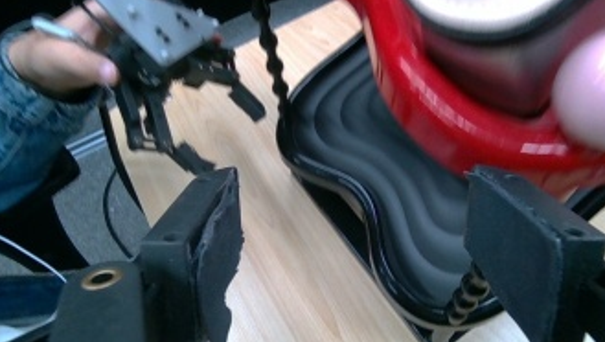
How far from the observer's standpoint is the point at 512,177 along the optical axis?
9.0 cm

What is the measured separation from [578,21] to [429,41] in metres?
0.04

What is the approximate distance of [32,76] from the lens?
14.42 inches

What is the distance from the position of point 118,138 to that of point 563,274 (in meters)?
0.60

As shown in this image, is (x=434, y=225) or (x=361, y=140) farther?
(x=361, y=140)

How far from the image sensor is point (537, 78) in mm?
112

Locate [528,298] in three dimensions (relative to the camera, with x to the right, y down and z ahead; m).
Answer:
(0.043, 0.024, 0.074)

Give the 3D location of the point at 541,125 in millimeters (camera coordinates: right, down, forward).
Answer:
(74, -14, 120)

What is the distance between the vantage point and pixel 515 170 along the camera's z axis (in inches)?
5.00

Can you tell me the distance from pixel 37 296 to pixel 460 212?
0.40 m

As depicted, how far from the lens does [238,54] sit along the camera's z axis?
2.134 ft

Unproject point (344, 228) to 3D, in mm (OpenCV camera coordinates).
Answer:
(48, 65, 448)

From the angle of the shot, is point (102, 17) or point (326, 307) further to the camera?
point (326, 307)

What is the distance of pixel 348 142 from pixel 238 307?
208mm

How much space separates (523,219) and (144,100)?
0.33 metres

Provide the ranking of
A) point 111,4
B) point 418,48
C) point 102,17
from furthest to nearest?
point 102,17
point 111,4
point 418,48

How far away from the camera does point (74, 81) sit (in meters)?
0.36

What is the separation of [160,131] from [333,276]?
0.749 feet

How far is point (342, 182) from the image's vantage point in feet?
1.19

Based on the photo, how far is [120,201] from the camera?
149.9 cm

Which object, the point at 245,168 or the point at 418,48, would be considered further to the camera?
the point at 245,168

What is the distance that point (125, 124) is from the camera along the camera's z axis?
335 mm

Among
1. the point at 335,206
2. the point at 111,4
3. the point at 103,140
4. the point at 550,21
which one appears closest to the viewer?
the point at 550,21
